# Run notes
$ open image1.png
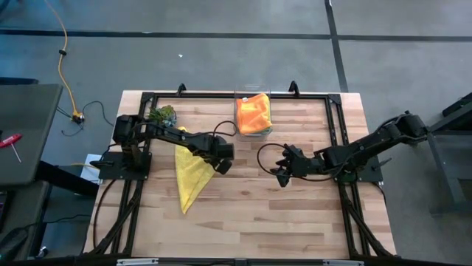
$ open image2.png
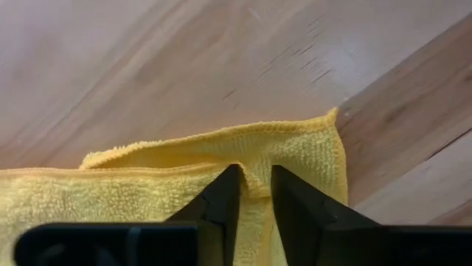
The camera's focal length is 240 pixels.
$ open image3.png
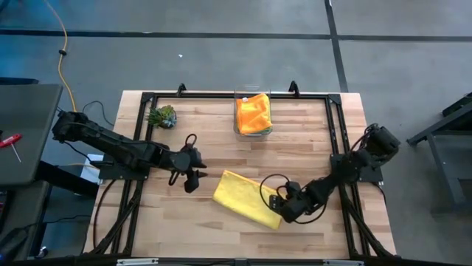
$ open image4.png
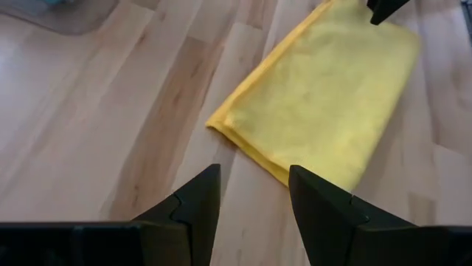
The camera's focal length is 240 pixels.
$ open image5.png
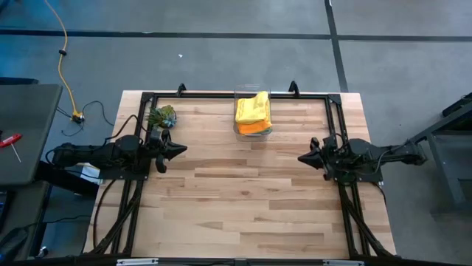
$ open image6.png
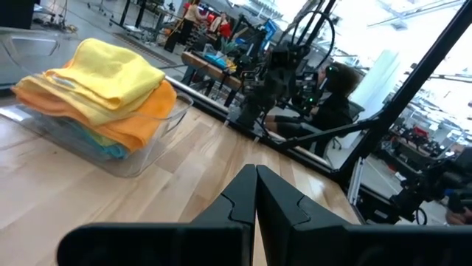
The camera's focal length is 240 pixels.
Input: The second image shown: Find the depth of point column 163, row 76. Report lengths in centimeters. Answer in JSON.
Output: {"result_cm": 11.5}
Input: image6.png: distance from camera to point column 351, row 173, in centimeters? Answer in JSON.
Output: {"result_cm": 77.1}
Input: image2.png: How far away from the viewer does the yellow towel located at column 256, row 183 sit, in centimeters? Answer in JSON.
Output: {"result_cm": 11.0}
